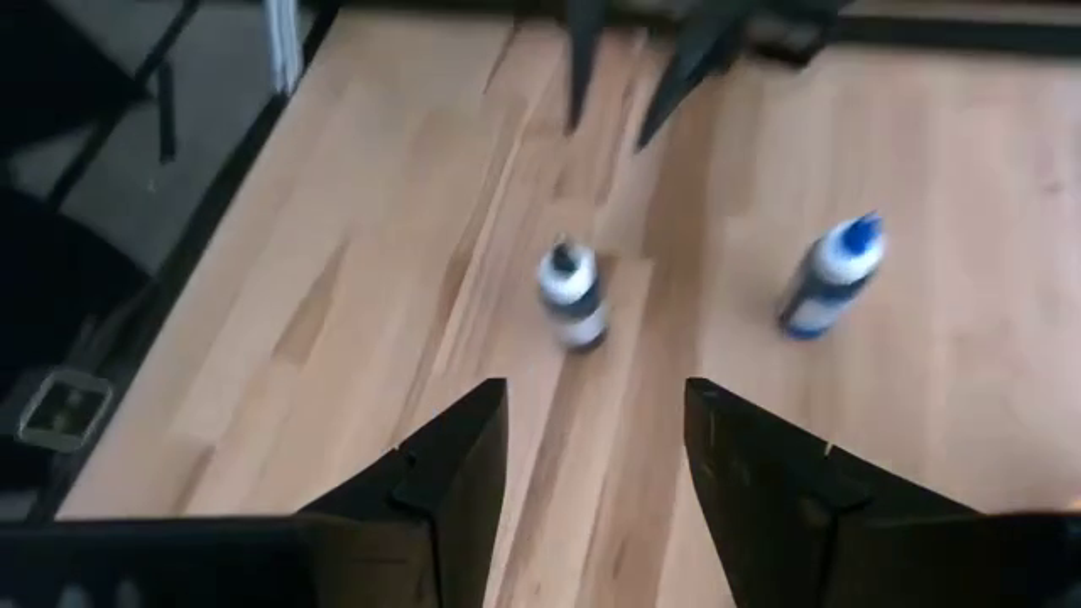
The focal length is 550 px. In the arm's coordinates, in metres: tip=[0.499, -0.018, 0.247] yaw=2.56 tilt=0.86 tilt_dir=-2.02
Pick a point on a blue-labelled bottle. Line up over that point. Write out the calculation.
Blue-labelled bottle: pixel (841, 259)
Going straight down, the gripper lands at: (629, 531)
Gap right in the image: about 0.114 m
Gap up in the image: about 0.113 m
Image right, in the arm's axes = (cos(yaw), sin(yaw)) = (cos(2.56), sin(2.56)) = (-0.836, 0.549)
Image up, in the arm's axes = (-sin(yaw), cos(yaw)) = (-0.549, -0.836)
Move = gap right * image right + gap up * image up = 0.114 * (-0.836, 0.549) + 0.113 * (-0.549, -0.836) = (-0.157, -0.032) m
New position = tip + move = (0.499, -0.018) + (-0.157, -0.032) = (0.342, -0.050) m
Length of the move = sqrt((-0.157)^2 + (-0.032)^2) = 0.160 m
Lined up to begin with (within 0.02 m)? 0.160 >= 0.02, so no
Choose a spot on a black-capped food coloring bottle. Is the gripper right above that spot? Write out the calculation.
Black-capped food coloring bottle: pixel (568, 277)
Going straight down, the gripper lands at: (629, 531)
Gap right in the image: about -0.021 m
Gap up in the image: about 0.113 m
Image right, in the arm's axes = (cos(yaw), sin(yaw)) = (cos(2.56), sin(2.56)) = (-0.836, 0.549)
Image up, in the arm's axes = (-sin(yaw), cos(yaw)) = (-0.549, -0.836)
Move = gap right * image right + gap up * image up = -0.021 * (-0.836, 0.549) + 0.113 * (-0.549, -0.836) = (-0.044, -0.106) m
New position = tip + move = (0.499, -0.018) + (-0.044, -0.106) = (0.455, -0.124) m
Length of the move = sqrt((-0.044)^2 + (-0.106)^2) = 0.115 m
Lined up (within 0.02 m)? 0.115 >= 0.02, so no
